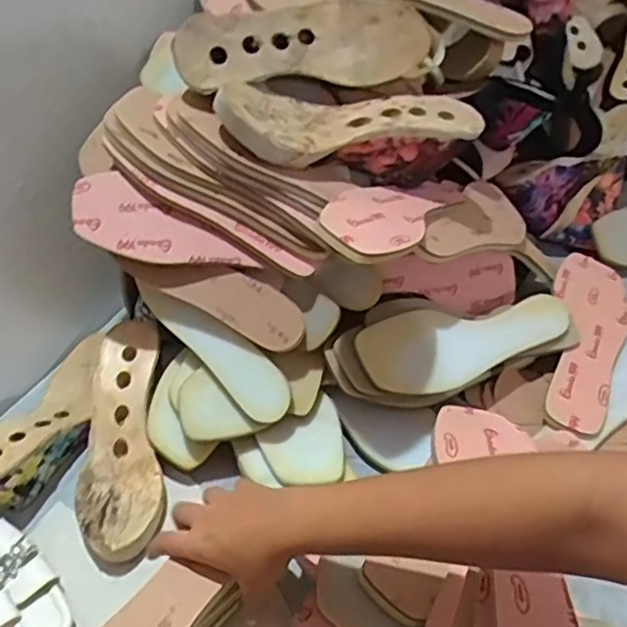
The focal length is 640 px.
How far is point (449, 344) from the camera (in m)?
0.65
